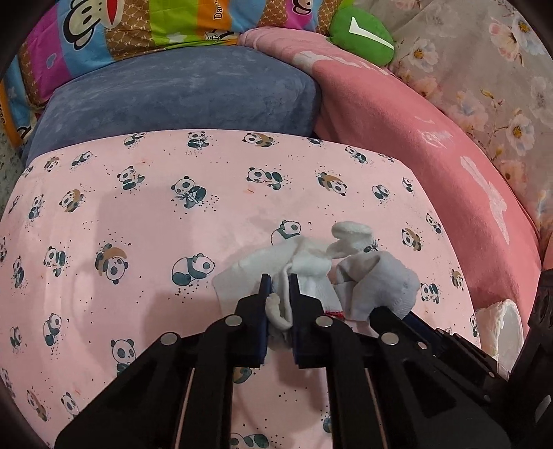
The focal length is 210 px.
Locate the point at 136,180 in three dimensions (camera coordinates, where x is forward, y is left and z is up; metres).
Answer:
(0.166, 0.138, 0.044)

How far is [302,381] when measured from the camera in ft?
0.38

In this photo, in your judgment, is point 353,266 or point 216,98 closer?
point 353,266

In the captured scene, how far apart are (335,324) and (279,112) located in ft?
1.62

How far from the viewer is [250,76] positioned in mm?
385

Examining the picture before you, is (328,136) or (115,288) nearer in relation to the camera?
(115,288)

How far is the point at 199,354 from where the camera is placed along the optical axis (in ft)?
0.19

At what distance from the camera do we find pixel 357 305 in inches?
5.00

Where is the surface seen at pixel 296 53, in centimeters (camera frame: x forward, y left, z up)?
(45.6, -4.1, 49.3)

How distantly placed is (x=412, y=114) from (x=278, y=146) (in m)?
0.38

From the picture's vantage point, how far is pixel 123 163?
17.2cm

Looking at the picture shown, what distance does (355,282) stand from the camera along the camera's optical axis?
133 millimetres

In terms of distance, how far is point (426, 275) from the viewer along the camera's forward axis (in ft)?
0.64

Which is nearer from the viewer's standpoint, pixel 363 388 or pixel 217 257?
pixel 363 388

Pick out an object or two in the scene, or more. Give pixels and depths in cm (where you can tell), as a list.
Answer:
- white crumpled cloth (304, 266): 12.5 cm
- white-lined bin (501, 321)

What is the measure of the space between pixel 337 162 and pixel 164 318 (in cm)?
24.2

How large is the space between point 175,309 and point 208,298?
0.99 inches

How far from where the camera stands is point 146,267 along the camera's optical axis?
131mm
